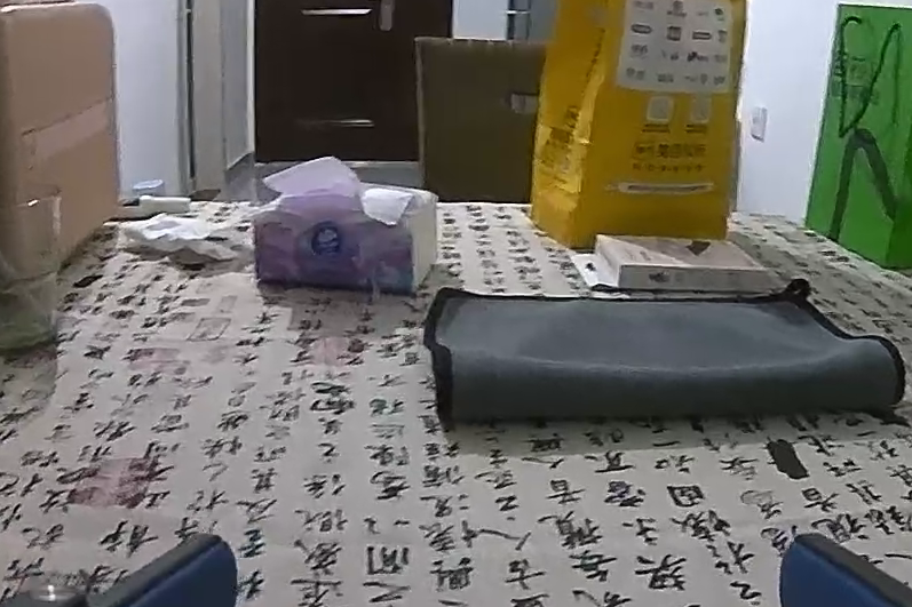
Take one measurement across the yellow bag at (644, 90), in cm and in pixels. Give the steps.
True span ≈ 19.2 cm
Endpoints: (542, 81), (736, 98)
Span in the image = √((736 - 542)² + (98 - 81)²) = 195 px
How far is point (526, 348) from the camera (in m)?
0.53
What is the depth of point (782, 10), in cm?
202.0
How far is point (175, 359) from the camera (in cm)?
52.6
